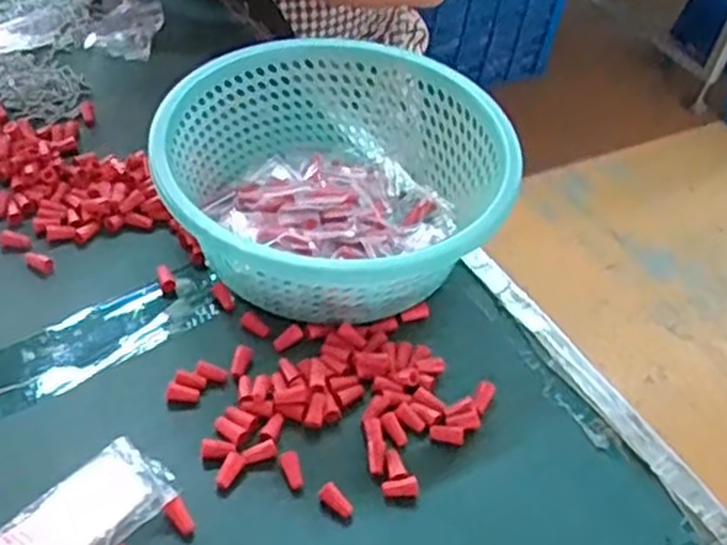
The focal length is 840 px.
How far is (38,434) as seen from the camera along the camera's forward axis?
552 mm

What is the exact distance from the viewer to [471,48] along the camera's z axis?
2191 mm

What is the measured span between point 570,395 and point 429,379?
104 millimetres

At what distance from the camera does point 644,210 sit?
2073mm

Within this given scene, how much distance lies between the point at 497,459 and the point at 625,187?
165.2cm

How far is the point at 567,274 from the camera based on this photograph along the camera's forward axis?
1.83m

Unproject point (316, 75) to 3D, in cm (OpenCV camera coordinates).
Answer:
(-4.1, -17.4, 73.6)

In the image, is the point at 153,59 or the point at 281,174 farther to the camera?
the point at 153,59

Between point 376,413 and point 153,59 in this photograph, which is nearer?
point 376,413

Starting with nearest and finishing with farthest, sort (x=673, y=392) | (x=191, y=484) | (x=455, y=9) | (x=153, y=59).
(x=191, y=484)
(x=153, y=59)
(x=673, y=392)
(x=455, y=9)

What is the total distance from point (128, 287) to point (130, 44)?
14.15 inches

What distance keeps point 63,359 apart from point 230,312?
0.415 ft

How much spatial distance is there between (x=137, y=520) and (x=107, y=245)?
0.25 m

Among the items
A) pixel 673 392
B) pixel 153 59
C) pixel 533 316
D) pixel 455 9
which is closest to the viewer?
pixel 533 316

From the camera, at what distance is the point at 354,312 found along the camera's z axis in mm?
618

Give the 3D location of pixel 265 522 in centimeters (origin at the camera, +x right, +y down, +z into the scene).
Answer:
(-6.1, 15.7, 52.4)

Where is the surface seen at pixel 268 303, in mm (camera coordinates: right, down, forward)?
(-70, 23, 620)

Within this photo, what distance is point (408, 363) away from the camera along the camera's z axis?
1.999 ft

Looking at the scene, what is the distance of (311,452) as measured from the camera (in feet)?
1.83

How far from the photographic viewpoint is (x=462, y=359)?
2.082ft

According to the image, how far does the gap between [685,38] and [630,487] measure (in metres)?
1.95

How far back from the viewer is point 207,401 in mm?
580

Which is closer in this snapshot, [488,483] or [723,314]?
[488,483]
